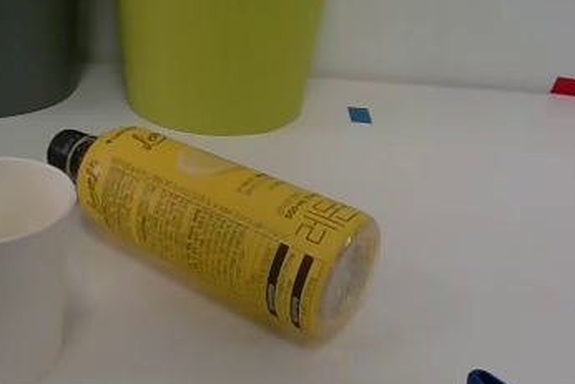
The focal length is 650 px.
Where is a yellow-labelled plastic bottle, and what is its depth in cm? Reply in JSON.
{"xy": [289, 260], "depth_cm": 29.3}
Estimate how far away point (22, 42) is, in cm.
51.4
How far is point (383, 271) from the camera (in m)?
0.38
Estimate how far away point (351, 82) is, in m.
0.68
